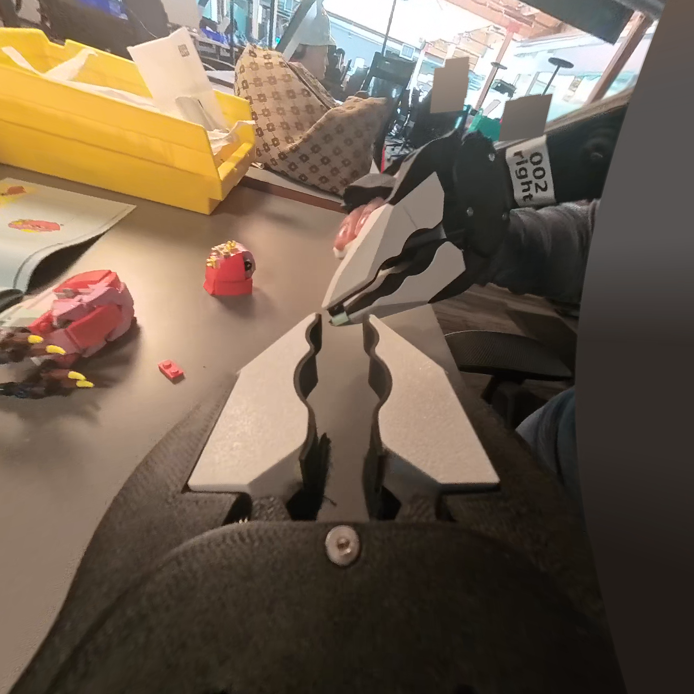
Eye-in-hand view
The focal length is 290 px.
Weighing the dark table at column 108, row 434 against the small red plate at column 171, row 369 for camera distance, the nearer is the dark table.
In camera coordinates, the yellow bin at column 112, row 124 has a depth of 0.308 metres.
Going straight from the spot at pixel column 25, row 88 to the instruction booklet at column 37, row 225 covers 0.142 metres.
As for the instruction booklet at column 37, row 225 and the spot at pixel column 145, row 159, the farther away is the spot at pixel column 145, row 159.
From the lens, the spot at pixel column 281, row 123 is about 0.522 metres away.
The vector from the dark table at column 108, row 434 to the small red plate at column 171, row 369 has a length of 0.050 metres.
